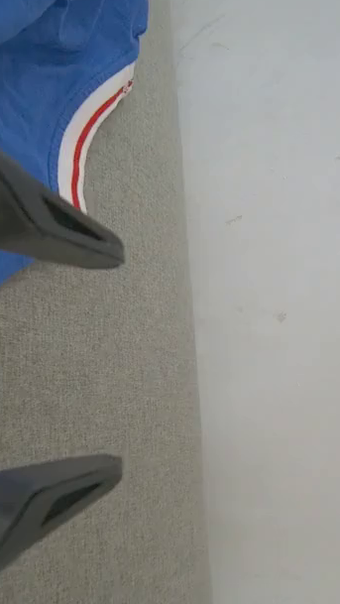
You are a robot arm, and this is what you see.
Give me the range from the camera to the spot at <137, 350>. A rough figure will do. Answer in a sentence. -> From where the picture was taken, the spot at <137, 350> is about 34 cm away.
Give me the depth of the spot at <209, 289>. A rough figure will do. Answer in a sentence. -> The camera is separated from the spot at <209, 289> by 58 cm.
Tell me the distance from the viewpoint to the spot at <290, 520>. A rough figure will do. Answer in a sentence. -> The spot at <290, 520> appears at a camera distance of 47 cm.
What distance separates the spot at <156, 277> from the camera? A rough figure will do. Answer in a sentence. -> The estimated depth of the spot at <156, 277> from the camera is 38 cm.
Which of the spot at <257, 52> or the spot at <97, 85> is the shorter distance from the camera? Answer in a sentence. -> Between the spot at <257, 52> and the spot at <97, 85>, the one that comes first in depth is the spot at <97, 85>.
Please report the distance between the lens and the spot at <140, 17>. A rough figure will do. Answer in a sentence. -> By my estimate, the spot at <140, 17> is 36 cm from the camera.
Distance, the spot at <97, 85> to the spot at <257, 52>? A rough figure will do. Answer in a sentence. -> In the real scene, the spot at <97, 85> and the spot at <257, 52> are separated by 35 cm, point to point.
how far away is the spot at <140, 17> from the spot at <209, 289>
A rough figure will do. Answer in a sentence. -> A straight line from the spot at <209, 289> to the spot at <140, 17> would be 29 cm long.
